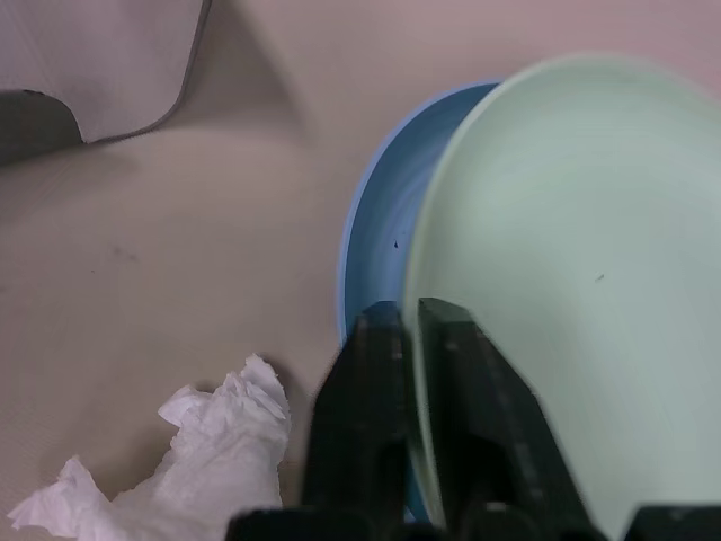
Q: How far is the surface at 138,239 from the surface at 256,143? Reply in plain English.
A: About 5.1 cm apart.
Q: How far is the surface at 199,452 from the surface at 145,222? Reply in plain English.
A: About 7.0 cm apart.
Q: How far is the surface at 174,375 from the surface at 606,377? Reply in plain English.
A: About 13.1 cm apart.
